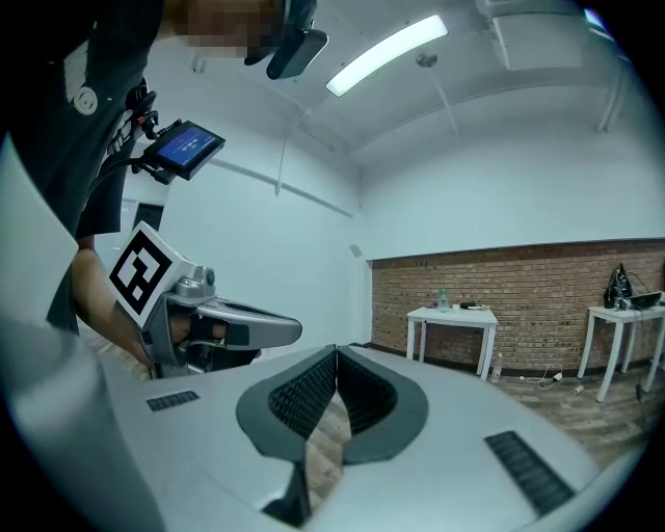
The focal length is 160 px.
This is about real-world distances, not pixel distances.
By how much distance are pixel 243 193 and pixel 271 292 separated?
1032 mm

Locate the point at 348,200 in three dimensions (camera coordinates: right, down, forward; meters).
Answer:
(0.200, -1.090, 2.351)

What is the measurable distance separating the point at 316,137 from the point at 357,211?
1330 millimetres

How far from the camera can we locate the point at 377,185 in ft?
7.62

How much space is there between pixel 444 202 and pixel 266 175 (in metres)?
2.09

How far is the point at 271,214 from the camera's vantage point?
5.033ft

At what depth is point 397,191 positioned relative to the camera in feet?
6.80

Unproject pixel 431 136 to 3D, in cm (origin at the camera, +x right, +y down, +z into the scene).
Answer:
(138.2, -191.1, 164.1)

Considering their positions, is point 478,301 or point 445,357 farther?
point 445,357

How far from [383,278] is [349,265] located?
1.845ft

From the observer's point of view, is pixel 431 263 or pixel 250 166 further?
pixel 431 263

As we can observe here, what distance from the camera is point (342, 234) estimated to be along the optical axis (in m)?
2.24

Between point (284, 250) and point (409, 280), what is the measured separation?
5.420ft

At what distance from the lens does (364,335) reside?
7.722 ft

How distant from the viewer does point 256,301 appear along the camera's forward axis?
4.569 feet

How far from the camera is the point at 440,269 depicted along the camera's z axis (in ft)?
5.68

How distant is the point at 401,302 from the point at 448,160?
2.04 meters

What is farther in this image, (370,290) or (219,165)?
(370,290)

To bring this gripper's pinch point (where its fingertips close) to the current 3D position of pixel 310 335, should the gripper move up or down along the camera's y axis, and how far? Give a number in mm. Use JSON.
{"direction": "down", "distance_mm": 751}

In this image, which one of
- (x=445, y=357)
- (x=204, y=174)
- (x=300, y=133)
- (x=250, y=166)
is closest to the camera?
(x=204, y=174)

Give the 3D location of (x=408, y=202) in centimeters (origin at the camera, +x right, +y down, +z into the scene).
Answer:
(100.5, -92.0, 194.5)

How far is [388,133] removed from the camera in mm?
1751

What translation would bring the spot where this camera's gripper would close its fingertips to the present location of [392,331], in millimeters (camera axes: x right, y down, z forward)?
(829, 872, 2015)

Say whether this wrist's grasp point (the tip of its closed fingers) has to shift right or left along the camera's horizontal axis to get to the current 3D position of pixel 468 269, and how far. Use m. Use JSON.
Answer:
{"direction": "right", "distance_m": 1.532}

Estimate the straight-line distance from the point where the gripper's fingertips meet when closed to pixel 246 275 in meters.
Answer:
1.49

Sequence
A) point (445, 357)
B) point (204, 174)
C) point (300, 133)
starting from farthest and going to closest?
point (300, 133) > point (445, 357) > point (204, 174)

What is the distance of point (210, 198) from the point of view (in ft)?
3.65
